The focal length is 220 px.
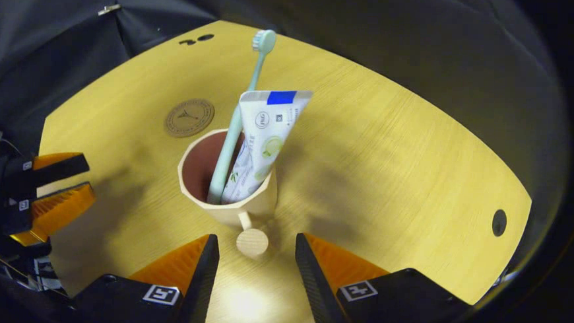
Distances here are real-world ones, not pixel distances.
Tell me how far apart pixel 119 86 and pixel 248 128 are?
557 mm

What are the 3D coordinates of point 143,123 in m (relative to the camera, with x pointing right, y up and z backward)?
(-0.255, 0.072, -0.312)

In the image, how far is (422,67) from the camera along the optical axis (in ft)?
0.897

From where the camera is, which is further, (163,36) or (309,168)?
(163,36)

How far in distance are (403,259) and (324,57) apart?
0.437 metres

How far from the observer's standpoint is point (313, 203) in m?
0.238

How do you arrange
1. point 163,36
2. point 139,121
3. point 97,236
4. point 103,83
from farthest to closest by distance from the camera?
1. point 163,36
2. point 103,83
3. point 139,121
4. point 97,236

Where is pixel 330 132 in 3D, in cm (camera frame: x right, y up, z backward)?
(6.3, 4.5, -29.4)

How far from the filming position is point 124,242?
0.195 meters

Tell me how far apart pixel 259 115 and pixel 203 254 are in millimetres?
100

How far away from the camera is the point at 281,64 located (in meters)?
0.394

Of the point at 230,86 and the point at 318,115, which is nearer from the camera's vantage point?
the point at 318,115

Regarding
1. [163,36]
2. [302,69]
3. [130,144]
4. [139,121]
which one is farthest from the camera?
[163,36]

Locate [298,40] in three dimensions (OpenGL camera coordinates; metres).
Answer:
(0.041, 0.340, -0.456)

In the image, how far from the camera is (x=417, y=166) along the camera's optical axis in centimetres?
25.8

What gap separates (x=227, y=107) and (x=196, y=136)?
7.6 centimetres

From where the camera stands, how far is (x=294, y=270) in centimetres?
19.3

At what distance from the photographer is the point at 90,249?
0.177 metres

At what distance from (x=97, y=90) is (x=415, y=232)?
2.700 ft

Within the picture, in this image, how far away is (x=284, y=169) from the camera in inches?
10.35

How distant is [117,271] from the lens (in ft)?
0.556

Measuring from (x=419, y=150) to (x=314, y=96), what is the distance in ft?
0.650
